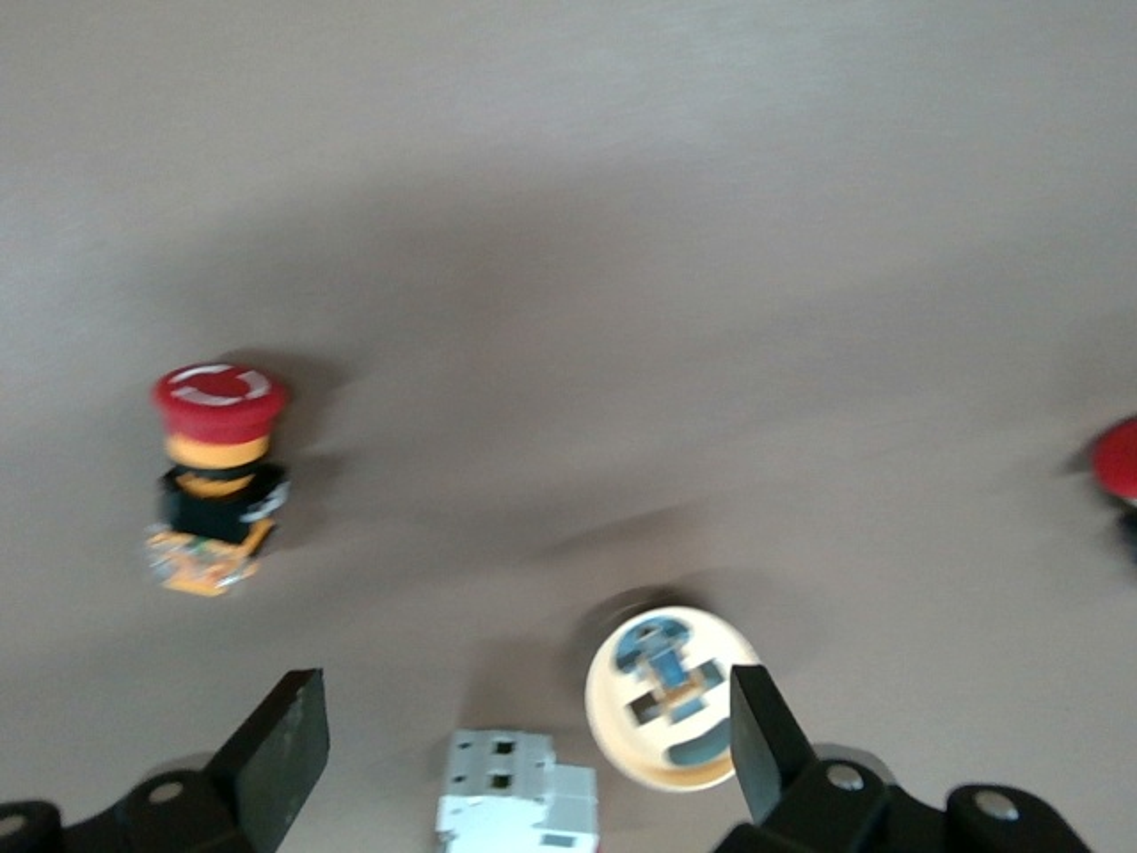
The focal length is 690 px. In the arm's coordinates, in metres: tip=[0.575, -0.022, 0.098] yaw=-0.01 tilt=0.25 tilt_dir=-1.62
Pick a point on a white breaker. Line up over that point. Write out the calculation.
White breaker: at (521, 804)
Going straight down, the gripper lands at: (543, 487)
Offset right in the picture ~ -0.011 m
Offset up in the picture ~ -0.127 m
Picture right, in the arm's axes = (cos(yaw), sin(yaw)) = (cos(-0.01), sin(-0.01)) = (1.000, -0.010)
Picture up, in the arm's axes = (-sin(yaw), cos(yaw)) = (0.010, 1.000)
Move = offset right * picture right + offset up * picture up = -0.011 * (1.000, -0.010) + (-0.127) * (0.010, 1.000) = (-0.012, -0.127) m
Target = tip + move = (0.575, -0.022) + (-0.012, -0.127) = (0.563, -0.149) m
Distance to move = sqrt((-0.012)**2 + (-0.127)**2) = 0.128 m
Lined up before the move (within 0.02 m)? 0.128 >= 0.02, so no
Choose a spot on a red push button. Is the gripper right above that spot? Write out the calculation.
Red push button: at (214, 480)
Going straight down, the gripper lands at: (543, 487)
Offset right in the picture ~ -0.108 m
Offset up in the picture ~ 0.018 m
Picture right, in the arm's axes = (cos(yaw), sin(yaw)) = (cos(-0.01), sin(-0.01)) = (1.000, -0.010)
Picture up, in the arm's axes = (-sin(yaw), cos(yaw)) = (0.010, 1.000)
Move = offset right * picture right + offset up * picture up = -0.108 * (1.000, -0.010) + 0.018 * (0.010, 1.000) = (-0.108, 0.019) m
Target = tip + move = (0.575, -0.022) + (-0.108, 0.019) = (0.467, -0.003) m
Distance to move = sqrt((-0.108)**2 + 0.019**2) = 0.110 m
Lined up (within 0.02 m)? 0.110 >= 0.02, so no
